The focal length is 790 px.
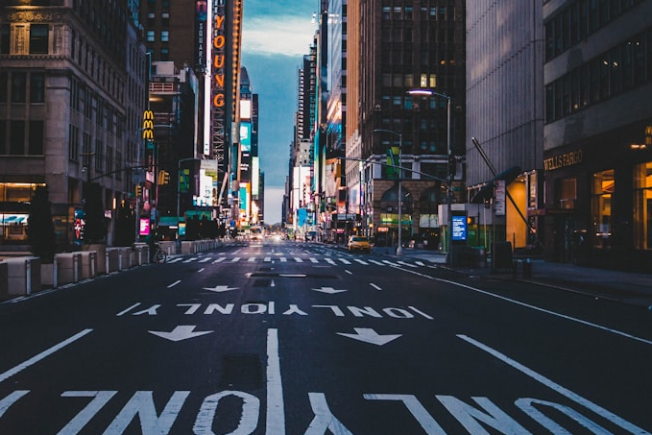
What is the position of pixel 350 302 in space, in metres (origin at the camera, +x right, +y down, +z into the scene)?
(0.65, 2.33, 22.06)

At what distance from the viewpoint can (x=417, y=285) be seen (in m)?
29.8

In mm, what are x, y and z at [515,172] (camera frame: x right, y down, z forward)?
(15209, -3673, 64757)

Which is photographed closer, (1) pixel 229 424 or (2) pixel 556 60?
(1) pixel 229 424

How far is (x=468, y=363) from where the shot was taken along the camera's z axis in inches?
477

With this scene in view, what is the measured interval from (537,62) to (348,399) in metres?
55.7

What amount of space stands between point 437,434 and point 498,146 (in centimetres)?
6604

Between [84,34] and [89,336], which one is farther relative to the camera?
[84,34]

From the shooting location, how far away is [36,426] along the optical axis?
25.9 ft

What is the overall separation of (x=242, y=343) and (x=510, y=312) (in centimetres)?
886

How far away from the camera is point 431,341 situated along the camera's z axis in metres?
14.4

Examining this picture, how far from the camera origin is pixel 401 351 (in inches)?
517

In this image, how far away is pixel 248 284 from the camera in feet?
93.8

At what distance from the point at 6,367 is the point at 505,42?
63566 mm

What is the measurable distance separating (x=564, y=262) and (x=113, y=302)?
37023 mm

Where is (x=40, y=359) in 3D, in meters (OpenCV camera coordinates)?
(-4.35, 2.17, 11.92)

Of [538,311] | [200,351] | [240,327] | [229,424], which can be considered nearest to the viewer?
[229,424]

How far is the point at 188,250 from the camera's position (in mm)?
75783

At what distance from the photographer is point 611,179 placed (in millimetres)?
43647

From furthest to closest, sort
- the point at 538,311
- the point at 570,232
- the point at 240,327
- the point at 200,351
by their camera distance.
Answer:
the point at 570,232, the point at 538,311, the point at 240,327, the point at 200,351

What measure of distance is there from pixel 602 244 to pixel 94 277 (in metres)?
27.5

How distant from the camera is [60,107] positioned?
218 feet

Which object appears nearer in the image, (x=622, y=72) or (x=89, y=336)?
(x=89, y=336)
